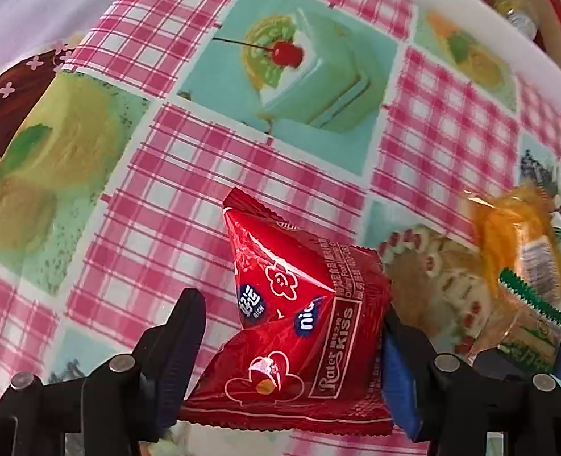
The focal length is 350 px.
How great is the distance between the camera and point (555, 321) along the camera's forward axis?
13.8 cm

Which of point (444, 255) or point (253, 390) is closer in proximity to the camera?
point (253, 390)

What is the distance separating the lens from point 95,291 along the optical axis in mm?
154

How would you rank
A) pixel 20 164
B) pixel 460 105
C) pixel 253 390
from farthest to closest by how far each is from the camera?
pixel 460 105
pixel 20 164
pixel 253 390

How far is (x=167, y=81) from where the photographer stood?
0.19 m

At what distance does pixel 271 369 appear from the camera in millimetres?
88

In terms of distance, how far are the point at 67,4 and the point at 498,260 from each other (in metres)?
0.35

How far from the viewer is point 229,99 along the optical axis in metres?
0.20

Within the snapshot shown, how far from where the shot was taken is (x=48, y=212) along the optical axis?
6.12 inches

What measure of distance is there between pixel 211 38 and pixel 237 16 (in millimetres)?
27

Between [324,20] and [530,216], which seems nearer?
[530,216]

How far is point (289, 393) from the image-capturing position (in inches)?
3.39

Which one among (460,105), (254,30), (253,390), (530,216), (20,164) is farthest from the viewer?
(460,105)

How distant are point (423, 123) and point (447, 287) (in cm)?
11.6

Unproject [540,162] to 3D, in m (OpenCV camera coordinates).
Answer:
(0.242, -0.057, 0.255)

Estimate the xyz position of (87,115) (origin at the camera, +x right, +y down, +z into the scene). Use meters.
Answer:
(-0.111, -0.063, 0.171)

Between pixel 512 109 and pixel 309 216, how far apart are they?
0.23 meters

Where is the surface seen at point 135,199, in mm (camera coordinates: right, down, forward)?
(-75, -14, 170)

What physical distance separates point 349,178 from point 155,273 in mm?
122

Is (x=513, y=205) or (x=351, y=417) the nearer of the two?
(x=351, y=417)

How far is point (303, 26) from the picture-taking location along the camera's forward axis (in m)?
0.22

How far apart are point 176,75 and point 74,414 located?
18.6cm

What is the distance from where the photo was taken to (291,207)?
0.620 ft
